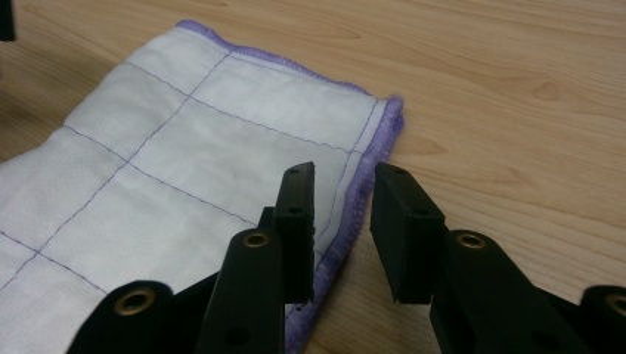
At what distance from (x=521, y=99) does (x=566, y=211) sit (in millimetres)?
62

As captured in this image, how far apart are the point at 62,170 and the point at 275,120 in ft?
0.31

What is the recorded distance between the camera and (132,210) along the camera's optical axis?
13.6 centimetres

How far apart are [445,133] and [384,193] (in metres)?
0.08

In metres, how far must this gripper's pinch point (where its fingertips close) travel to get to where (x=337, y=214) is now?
0.02

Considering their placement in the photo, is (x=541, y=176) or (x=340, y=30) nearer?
(x=541, y=176)

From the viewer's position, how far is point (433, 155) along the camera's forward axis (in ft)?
0.47

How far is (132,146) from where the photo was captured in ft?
0.48

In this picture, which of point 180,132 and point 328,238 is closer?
point 328,238

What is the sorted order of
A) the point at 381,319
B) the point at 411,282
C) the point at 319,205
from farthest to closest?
the point at 319,205 > the point at 381,319 > the point at 411,282

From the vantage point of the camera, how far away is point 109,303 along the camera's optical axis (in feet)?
0.19

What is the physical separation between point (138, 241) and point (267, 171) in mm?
60

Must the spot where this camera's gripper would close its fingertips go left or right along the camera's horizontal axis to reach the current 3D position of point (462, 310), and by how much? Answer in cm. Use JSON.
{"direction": "right", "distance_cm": 1.7}

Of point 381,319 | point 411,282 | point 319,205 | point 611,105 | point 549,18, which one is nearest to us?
point 411,282

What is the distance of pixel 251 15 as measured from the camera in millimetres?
212

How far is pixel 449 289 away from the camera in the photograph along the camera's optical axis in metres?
0.07

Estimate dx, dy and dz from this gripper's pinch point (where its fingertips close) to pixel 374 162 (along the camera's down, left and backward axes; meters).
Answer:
(-0.013, -0.018, -0.028)

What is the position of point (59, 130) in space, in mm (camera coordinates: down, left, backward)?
(-21, 117, -147)

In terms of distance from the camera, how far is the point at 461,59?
17.7cm

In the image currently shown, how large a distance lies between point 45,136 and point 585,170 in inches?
10.09

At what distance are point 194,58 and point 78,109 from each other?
0.06 metres

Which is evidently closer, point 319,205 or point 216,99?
point 319,205

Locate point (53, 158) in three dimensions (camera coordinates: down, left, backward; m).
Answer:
(-0.008, 0.113, -0.139)

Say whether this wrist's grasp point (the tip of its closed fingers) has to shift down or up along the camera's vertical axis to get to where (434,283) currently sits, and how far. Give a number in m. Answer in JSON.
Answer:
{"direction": "down", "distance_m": 0.018}

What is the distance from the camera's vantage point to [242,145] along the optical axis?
0.499ft

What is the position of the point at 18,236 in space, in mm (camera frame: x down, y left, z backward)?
(23, 115, -124)

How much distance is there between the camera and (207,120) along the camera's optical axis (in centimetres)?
15.7
